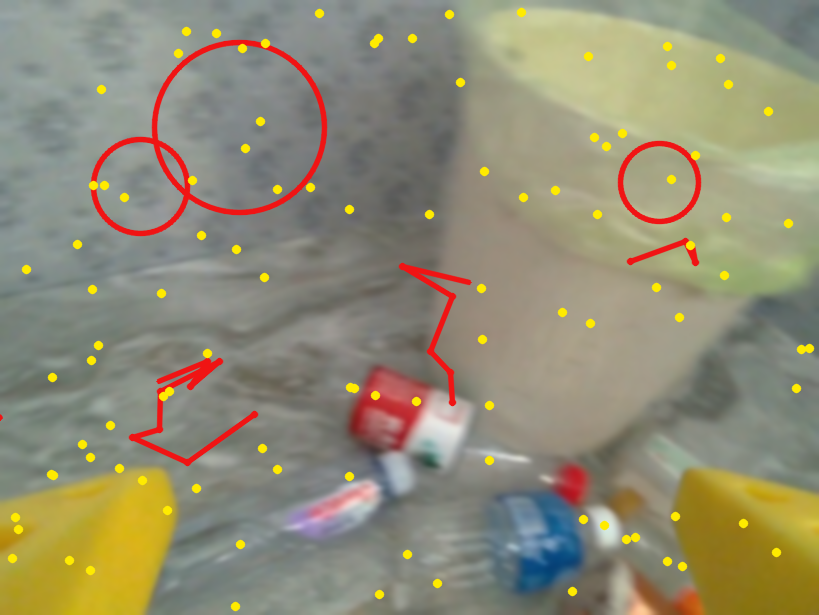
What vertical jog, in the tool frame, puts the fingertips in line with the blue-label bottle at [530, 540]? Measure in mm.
209 mm down

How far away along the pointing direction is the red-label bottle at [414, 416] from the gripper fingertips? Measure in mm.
around 246 mm

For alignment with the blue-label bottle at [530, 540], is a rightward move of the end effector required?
yes

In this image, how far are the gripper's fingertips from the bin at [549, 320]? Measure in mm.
around 256 mm

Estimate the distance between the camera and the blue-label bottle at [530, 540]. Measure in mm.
around 330 mm

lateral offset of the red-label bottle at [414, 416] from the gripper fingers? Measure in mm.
6 mm left

